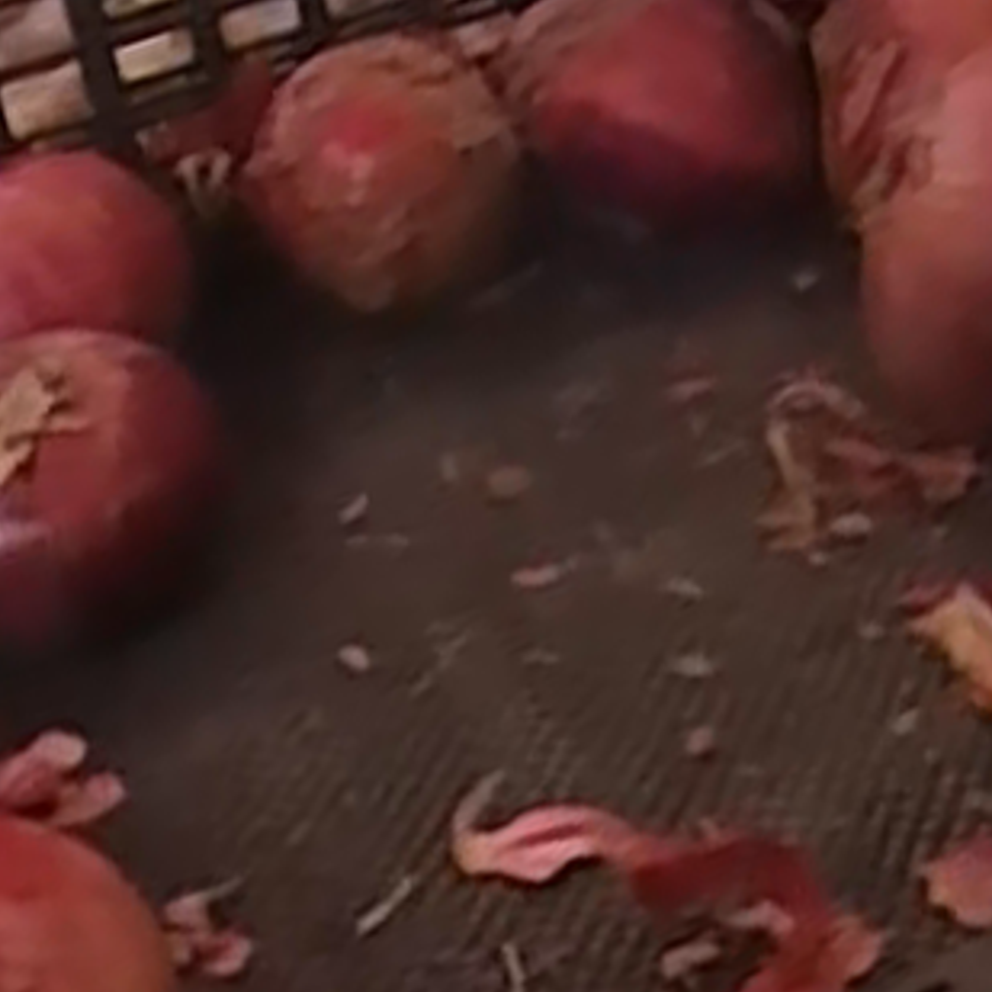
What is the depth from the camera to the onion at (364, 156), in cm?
77.8
